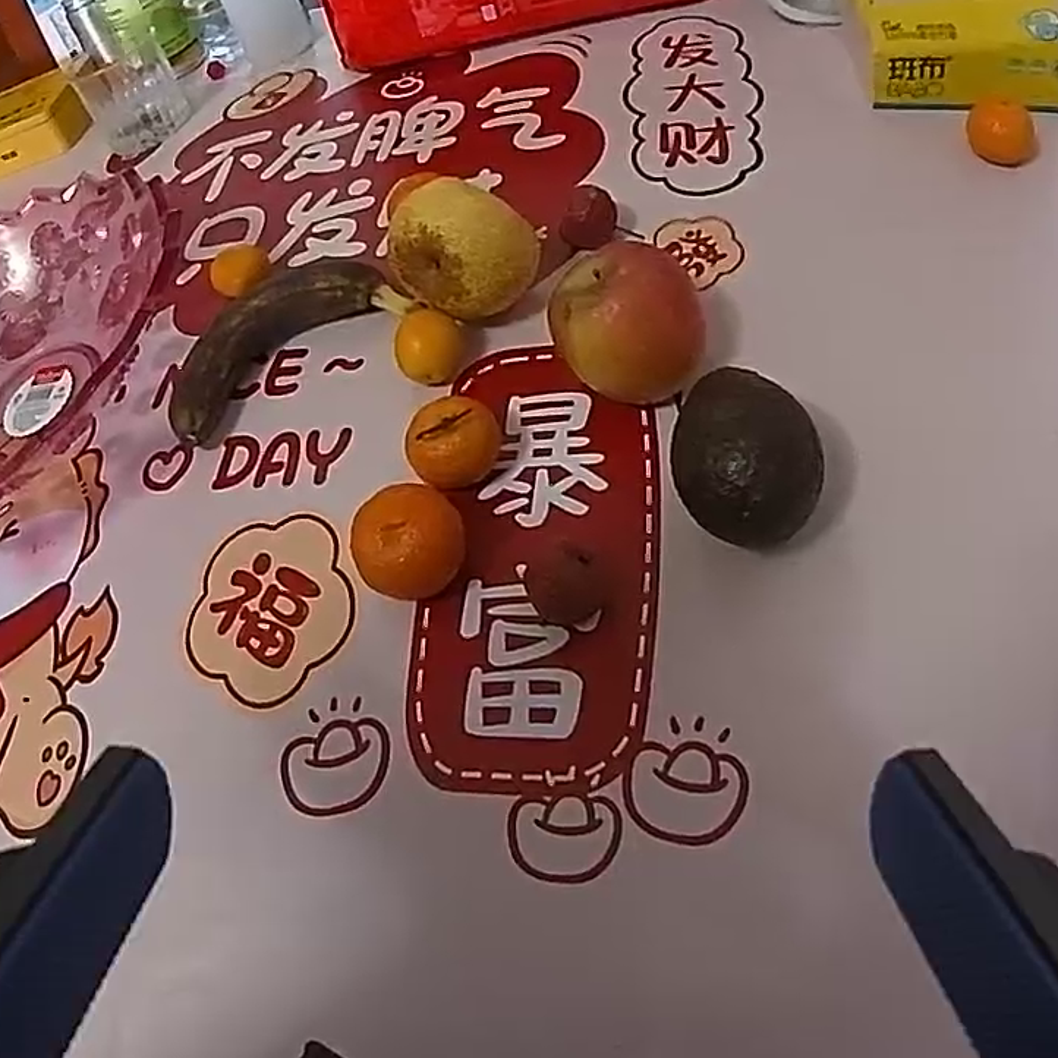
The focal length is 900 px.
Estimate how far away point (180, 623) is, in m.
0.380
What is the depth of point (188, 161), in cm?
61.7
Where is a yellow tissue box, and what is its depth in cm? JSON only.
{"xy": [1001, 38], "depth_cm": 42.1}
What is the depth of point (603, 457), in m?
0.380
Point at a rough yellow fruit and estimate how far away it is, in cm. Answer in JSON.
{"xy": [463, 249], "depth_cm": 39.3}
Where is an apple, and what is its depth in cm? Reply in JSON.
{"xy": [627, 315], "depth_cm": 35.2}
